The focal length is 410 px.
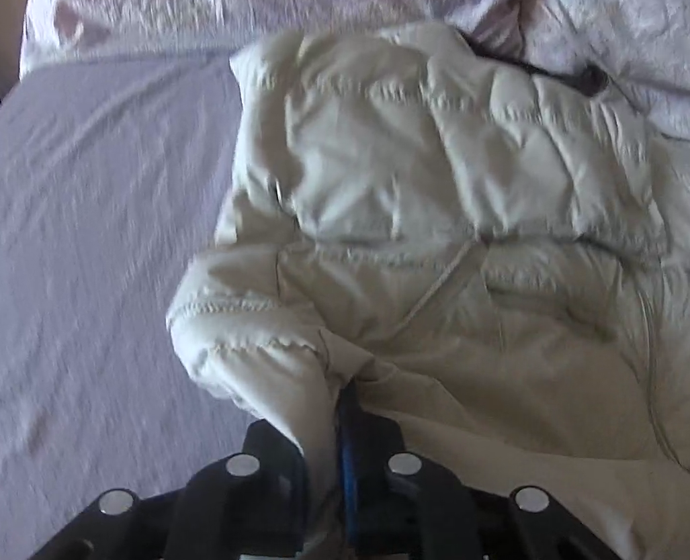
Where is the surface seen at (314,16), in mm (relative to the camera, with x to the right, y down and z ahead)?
(-27, -266, 356)

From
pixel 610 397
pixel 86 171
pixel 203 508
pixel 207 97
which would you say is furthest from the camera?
pixel 207 97

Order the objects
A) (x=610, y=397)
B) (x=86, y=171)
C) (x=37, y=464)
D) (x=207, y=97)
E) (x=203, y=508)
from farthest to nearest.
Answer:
(x=207, y=97), (x=86, y=171), (x=610, y=397), (x=37, y=464), (x=203, y=508)

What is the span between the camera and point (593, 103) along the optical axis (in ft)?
0.94

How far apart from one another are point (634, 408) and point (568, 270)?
0.342 ft

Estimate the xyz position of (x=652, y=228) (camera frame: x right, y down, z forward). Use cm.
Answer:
(25.9, -4.3, 27.6)

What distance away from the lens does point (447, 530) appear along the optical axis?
2.39 inches

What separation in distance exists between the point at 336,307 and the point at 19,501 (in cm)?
22.4

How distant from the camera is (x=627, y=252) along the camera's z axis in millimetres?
261

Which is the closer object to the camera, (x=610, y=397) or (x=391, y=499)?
(x=391, y=499)

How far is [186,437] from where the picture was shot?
0.663 ft

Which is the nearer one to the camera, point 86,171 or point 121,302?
point 121,302

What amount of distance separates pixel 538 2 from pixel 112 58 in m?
0.47

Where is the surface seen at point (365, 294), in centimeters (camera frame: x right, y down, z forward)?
(1.0, 0.7, 20.8)

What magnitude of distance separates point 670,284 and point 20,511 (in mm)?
488

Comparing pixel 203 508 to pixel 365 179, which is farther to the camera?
pixel 365 179

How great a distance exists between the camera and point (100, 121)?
29.6 centimetres

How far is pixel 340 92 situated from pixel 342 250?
10.4 cm

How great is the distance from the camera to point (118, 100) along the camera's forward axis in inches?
12.20

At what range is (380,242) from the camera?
0.751 ft

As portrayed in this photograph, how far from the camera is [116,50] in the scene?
0.34m

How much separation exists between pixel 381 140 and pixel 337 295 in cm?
9.3

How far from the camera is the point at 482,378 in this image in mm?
192
